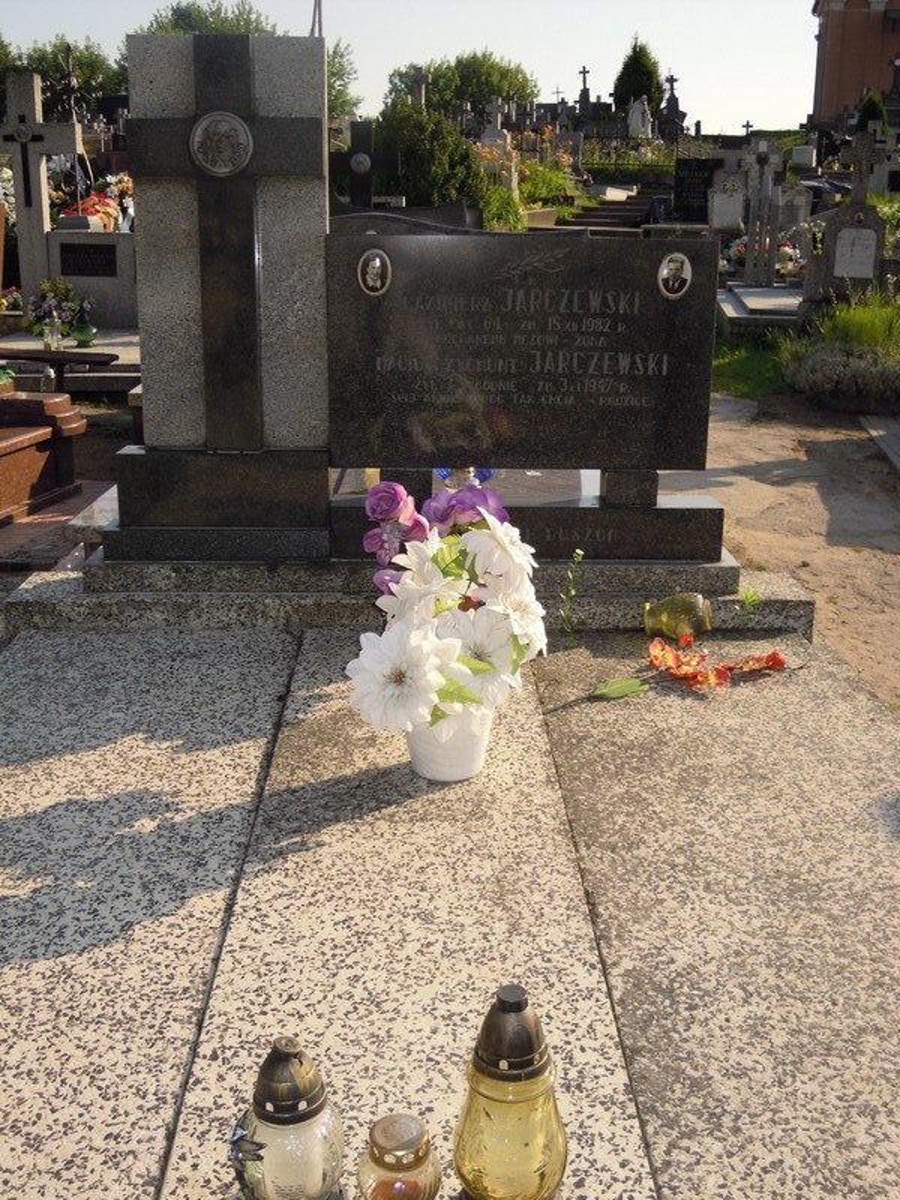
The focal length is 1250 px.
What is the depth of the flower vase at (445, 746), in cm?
253.5
